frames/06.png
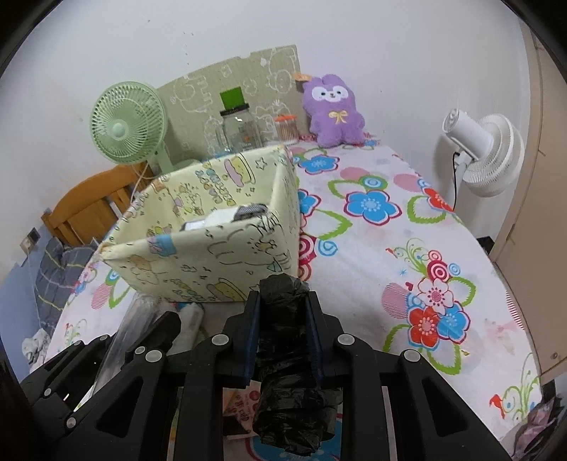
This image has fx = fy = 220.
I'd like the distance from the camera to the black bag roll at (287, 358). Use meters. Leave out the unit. 0.104
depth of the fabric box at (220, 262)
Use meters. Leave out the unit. 0.168
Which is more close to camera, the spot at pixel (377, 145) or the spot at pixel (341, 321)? spot at pixel (341, 321)
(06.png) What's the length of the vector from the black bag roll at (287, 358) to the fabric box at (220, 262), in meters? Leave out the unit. 0.094
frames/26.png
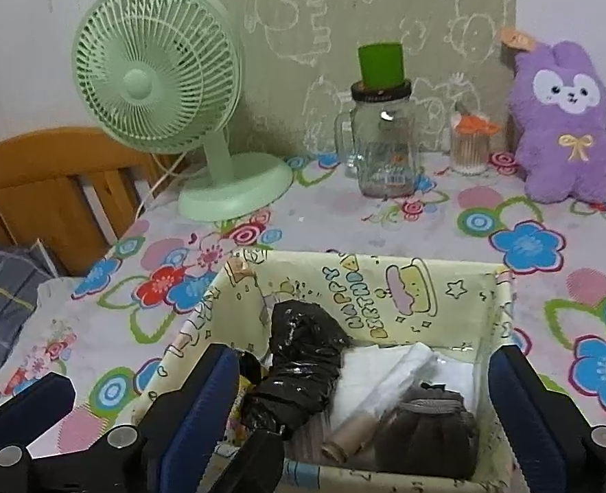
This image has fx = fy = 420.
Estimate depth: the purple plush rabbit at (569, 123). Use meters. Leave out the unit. 0.410
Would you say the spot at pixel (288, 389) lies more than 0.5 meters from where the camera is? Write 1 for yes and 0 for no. 0
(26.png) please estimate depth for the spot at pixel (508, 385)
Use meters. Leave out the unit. 0.096
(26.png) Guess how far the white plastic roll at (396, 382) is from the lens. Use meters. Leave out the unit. 0.239
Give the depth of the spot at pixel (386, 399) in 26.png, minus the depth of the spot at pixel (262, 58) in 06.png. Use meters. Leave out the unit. -0.199
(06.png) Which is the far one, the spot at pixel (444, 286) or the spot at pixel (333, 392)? spot at pixel (444, 286)
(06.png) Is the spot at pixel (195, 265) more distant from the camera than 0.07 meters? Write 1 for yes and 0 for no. 1
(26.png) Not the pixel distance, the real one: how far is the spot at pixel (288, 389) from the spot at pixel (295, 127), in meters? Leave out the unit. 0.494
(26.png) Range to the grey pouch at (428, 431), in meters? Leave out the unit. 0.207
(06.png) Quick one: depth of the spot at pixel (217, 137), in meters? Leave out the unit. 0.592
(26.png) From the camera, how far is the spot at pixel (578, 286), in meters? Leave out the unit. 0.336
